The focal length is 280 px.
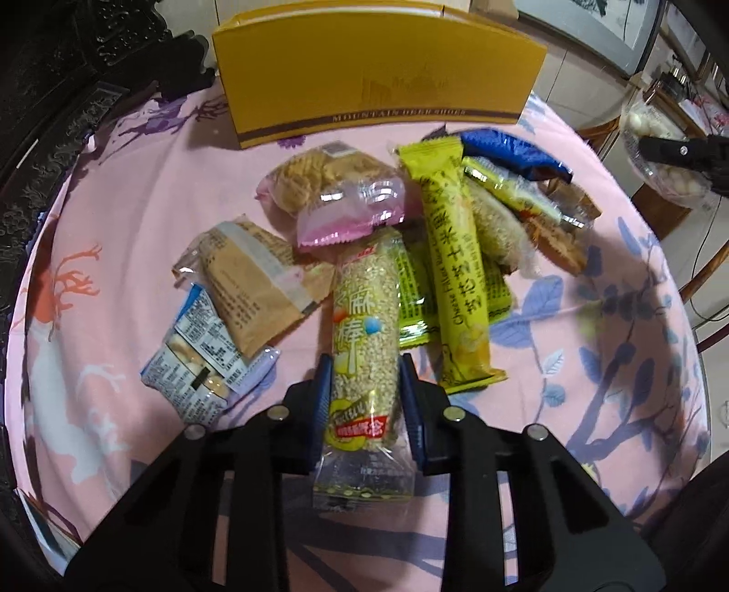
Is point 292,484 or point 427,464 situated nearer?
point 427,464

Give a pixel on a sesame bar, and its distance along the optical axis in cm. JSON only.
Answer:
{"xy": [362, 319], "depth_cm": 11.7}

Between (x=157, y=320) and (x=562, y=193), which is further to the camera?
(x=562, y=193)

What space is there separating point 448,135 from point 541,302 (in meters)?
0.12

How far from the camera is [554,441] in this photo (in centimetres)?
5.7

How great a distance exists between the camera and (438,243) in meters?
0.13

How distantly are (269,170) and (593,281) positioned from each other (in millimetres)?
281

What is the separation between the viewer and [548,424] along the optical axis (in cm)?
12.5

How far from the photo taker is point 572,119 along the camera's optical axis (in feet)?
1.92

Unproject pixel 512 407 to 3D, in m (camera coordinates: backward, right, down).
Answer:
(-0.131, 0.083, 0.066)

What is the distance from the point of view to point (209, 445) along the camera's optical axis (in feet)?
0.20

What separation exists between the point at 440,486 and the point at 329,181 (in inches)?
6.89

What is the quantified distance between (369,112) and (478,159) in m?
0.13

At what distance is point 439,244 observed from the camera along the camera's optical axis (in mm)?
130

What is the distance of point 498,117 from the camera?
25.7 cm

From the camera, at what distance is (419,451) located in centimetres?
6.9

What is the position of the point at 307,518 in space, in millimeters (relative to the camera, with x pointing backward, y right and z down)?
(-103, -28, 114)

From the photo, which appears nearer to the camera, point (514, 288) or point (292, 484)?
point (292, 484)
